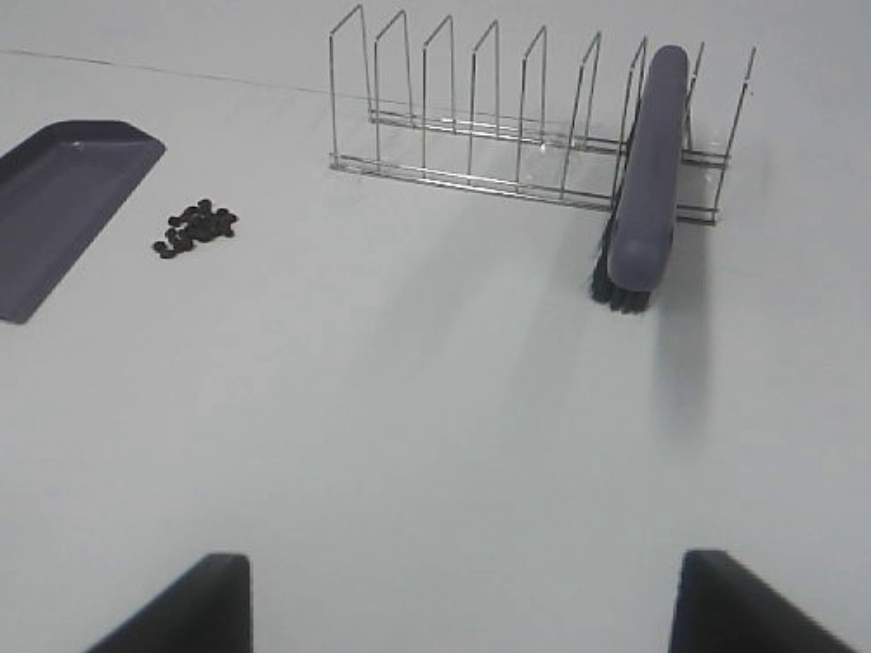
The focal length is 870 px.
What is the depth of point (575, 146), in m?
0.706
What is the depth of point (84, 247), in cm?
59.3
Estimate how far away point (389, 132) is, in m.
0.716
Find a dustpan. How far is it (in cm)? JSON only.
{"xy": [13, 216], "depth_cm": 61.5}
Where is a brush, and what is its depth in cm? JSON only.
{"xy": [642, 172], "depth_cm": 47.5}
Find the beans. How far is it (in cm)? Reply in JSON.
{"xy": [198, 228], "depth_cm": 61.2}
